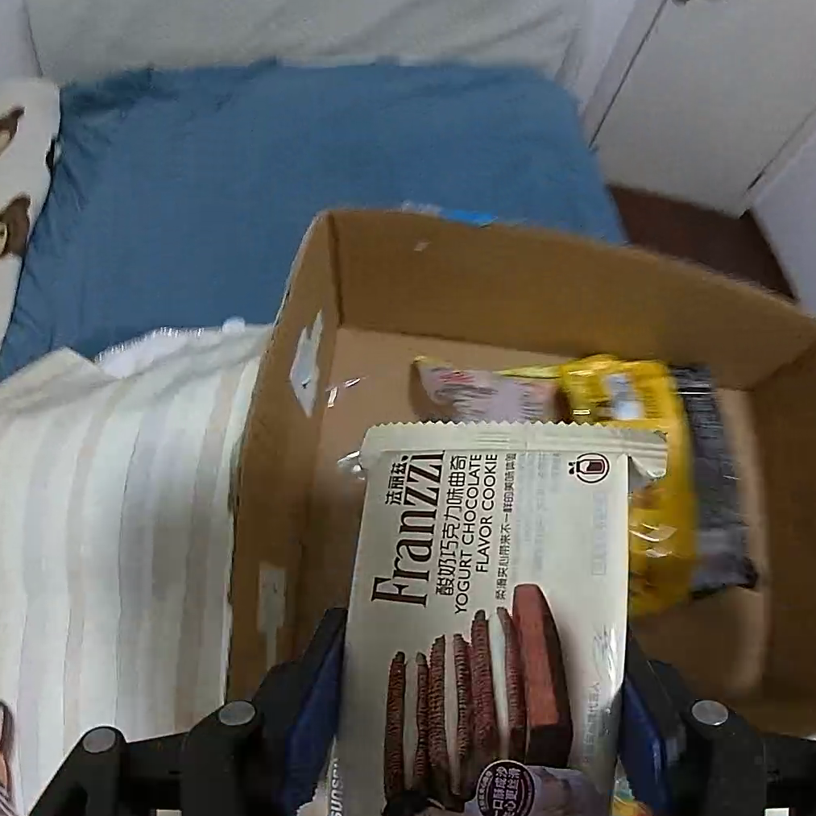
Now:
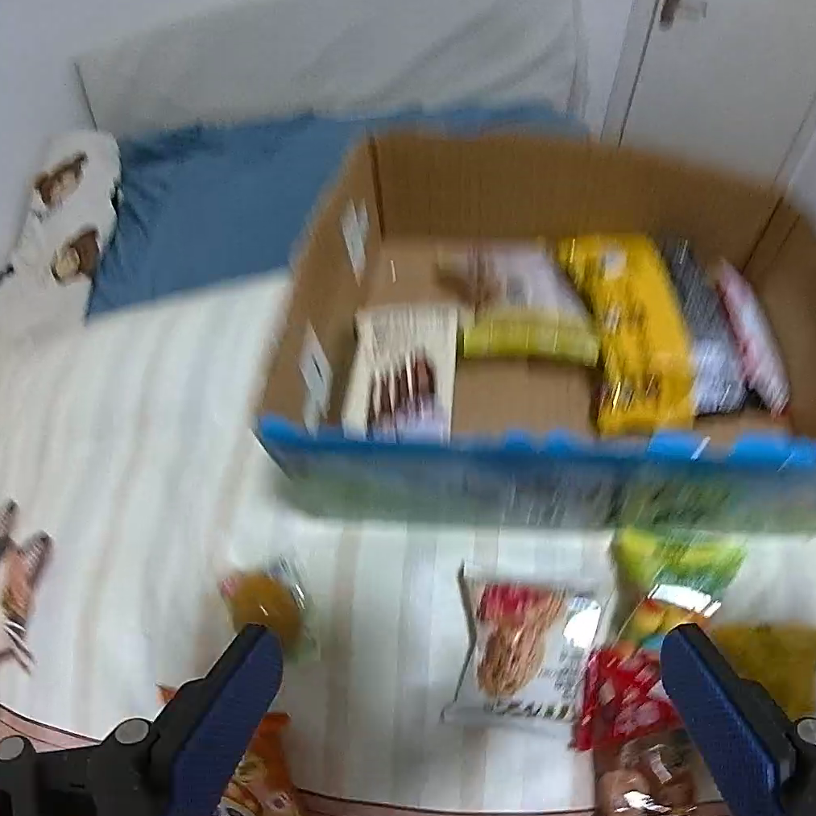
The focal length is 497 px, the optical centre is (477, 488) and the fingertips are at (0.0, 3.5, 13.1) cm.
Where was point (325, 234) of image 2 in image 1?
[271, 383]
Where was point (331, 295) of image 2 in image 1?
[280, 460]
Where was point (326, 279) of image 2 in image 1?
[274, 446]
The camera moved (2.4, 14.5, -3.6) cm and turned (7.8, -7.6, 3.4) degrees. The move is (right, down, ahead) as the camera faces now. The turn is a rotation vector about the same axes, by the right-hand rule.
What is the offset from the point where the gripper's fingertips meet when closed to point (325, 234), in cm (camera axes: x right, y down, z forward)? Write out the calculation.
Match in image 1: (271, 383)
Lens distortion: too large to triangulate
Depth by eye: about 26.6 cm
Right of the camera: about -9.3 cm
Down from the camera: about -15.6 cm
From the fingertips = (right, down, depth) - fingertips = (-9.3, -15.6, 26.6) - (0.0, 3.5, 13.1) = (-9.3, -19.1, 13.5) cm
Would closing now pinch that exact spot? no
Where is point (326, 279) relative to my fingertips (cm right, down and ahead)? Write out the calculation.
Match in image 1: (274, 446)
Lens distortion: too large to triangulate
Depth by eye: about 27.7 cm
Right of the camera: about -9.3 cm
Down from the camera: about -12.9 cm
From the fingertips = (right, down, depth) - fingertips = (-9.3, -12.9, 27.7) - (0.0, 3.5, 13.1) = (-9.3, -16.4, 14.6) cm
Would closing now pinch that exact spot? no
